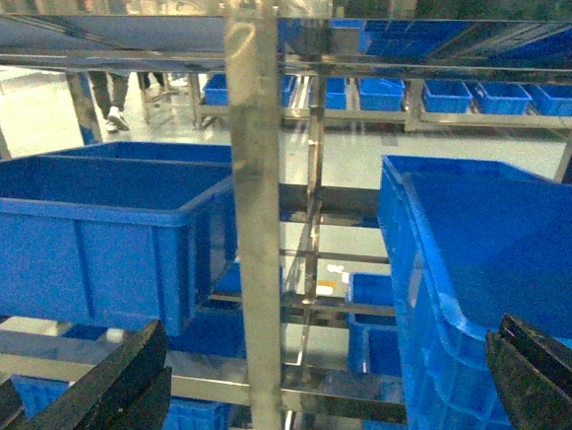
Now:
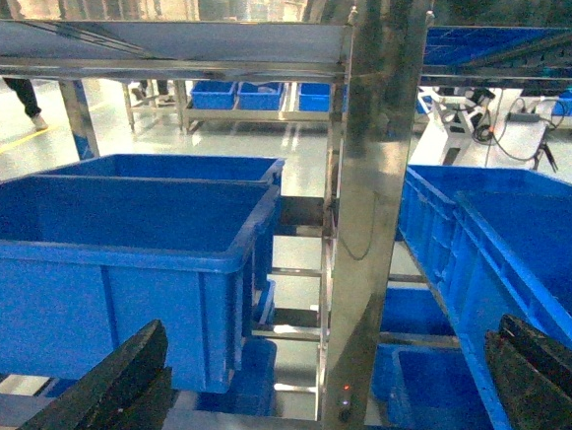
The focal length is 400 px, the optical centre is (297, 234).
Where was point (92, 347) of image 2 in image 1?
[68, 291]
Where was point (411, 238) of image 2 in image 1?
[383, 222]
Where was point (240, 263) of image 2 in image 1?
[187, 219]
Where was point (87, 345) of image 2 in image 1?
[64, 289]
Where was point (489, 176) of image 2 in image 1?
[464, 167]
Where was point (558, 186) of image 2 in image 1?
[523, 176]
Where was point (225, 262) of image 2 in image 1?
[174, 218]
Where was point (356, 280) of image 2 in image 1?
[255, 222]
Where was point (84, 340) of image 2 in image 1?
[61, 285]
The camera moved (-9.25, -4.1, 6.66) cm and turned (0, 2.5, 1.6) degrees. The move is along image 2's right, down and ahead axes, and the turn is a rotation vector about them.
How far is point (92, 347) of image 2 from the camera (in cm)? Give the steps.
Match in image 1: (68, 291)
Lens distortion: small
Without the rotation = (68, 291) rotated by (0, -2.5, -1.6) degrees = (46, 299)
Parallax in y = 299 - 347 = -48 px
Pixels from centre = 299 - 234 = 65 px
Depth = (focal length × move down - pixels from centre × move ahead) / parallax = (400 × (-4.1) - 65 × 6.66) / (-48) = (-1640 - 432.9) / (-48) = -2072.9 / (-48) = 43.2 cm
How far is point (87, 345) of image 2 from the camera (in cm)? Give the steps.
Match in image 1: (64, 289)
Lens distortion: small
Without the rotation = (64, 289) rotated by (0, -2.5, -1.6) degrees = (42, 297)
Parallax in y = 297 - 345 = -48 px
Pixels from centre = 297 - 234 = 63 px
Depth = (focal length × move down - pixels from centre × move ahead) / parallax = (400 × (-4.1) - 63 × 6.66) / (-48) = (-1640 - 419.58) / (-48) = -2059.58 / (-48) = 42.9 cm
